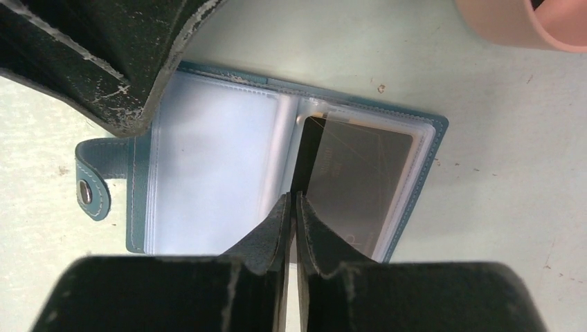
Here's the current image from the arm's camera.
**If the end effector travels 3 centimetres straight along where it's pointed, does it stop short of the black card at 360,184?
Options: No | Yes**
No

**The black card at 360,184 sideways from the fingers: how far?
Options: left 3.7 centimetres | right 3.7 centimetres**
right 3.7 centimetres

